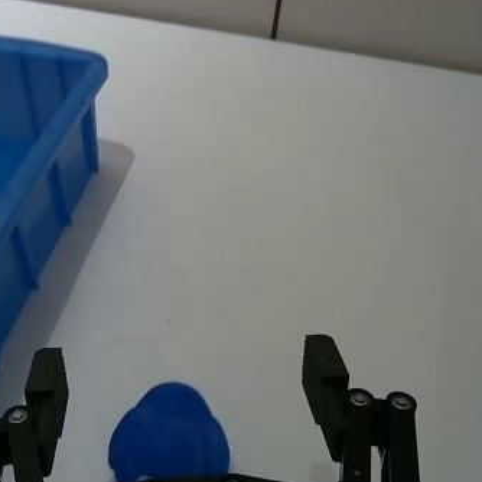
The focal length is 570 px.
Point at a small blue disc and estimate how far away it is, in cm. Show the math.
Pixel: (171, 436)
Endpoints: (111, 438), (220, 425)
Size in the image = √((220 − 111)² + (438 − 425)²) = 110 px
Physical size ≈ 4.3 cm
Depth = focal length × physical size ÷ size in the image = 570 × 4.3 ÷ 110 = 22.3 cm
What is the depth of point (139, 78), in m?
0.426
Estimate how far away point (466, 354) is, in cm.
27.1
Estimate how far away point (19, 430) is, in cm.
14.4
